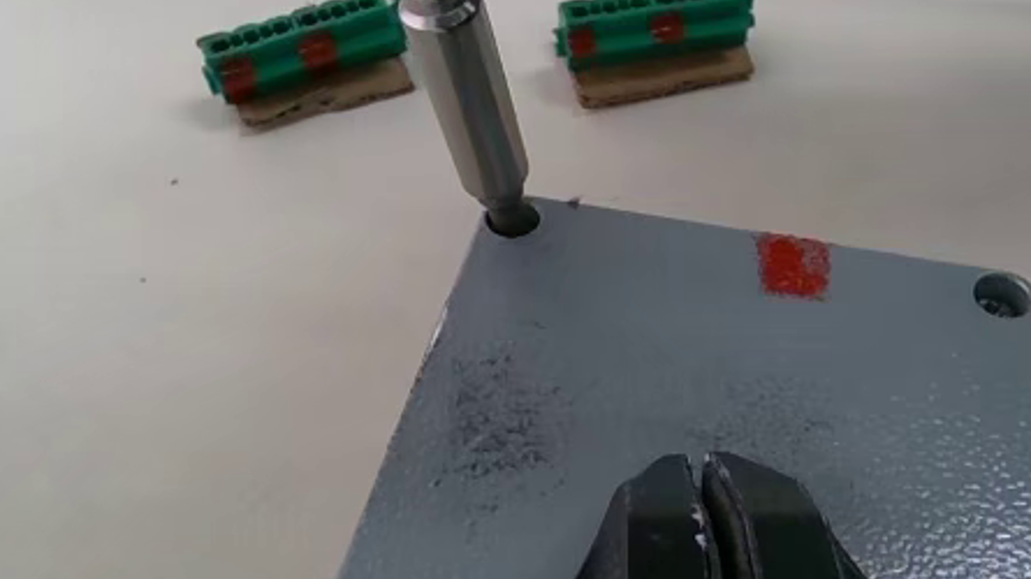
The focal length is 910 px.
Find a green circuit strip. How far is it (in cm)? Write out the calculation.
Position in the image: (251, 61)
Opposite edges: (294, 11), (316, 77)
Apparent size = √((316 − 294)² + (77 − 11)²) = 70 px
Physical size ≈ 1.5 cm
Distance from the camera = focal length × physical size / apparent size = 910 × 1.5 / 70 = 19.5 cm
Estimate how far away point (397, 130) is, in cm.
20.5
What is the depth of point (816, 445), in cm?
10.5
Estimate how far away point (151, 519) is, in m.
0.15
